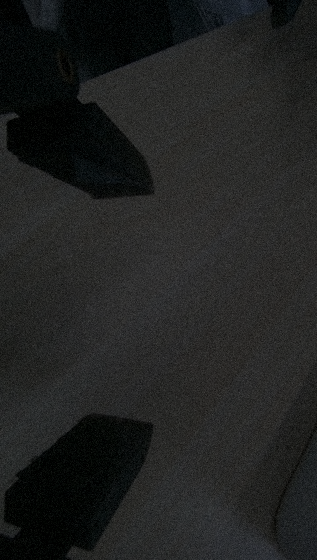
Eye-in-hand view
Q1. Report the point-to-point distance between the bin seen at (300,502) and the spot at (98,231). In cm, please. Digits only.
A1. 22.0

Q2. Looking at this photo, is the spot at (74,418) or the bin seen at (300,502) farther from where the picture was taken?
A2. bin seen at (300,502)

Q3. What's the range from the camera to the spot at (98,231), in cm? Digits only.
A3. 14.6

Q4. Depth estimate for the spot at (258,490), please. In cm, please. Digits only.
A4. 19.4

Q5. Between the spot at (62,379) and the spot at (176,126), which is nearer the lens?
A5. spot at (62,379)

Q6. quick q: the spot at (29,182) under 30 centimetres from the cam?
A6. Yes

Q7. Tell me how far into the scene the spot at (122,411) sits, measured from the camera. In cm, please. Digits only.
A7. 14.8

